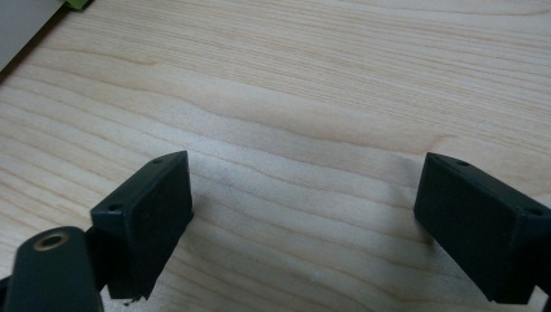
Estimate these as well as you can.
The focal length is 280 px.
Is it the spot at pixel 29,220 or the spot at pixel 471,258 that's closer to the camera? Answer: the spot at pixel 471,258
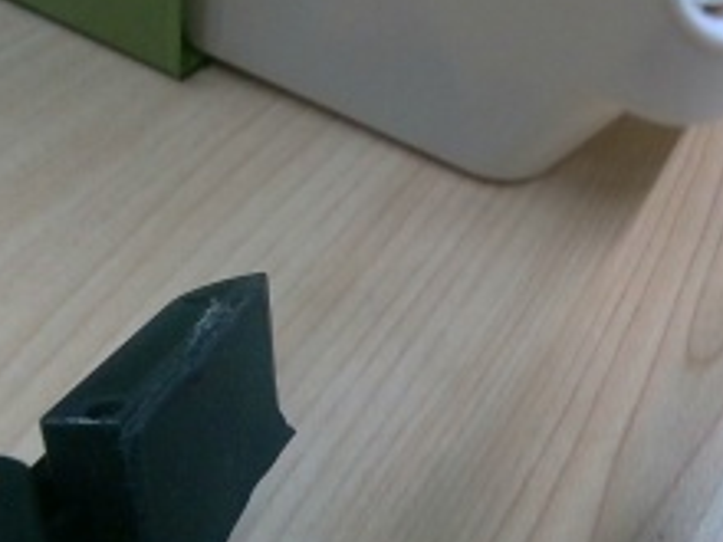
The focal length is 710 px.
Is it the spot at pixel 389,18 or the spot at pixel 274,527 that's closer to the camera? Answer: the spot at pixel 274,527
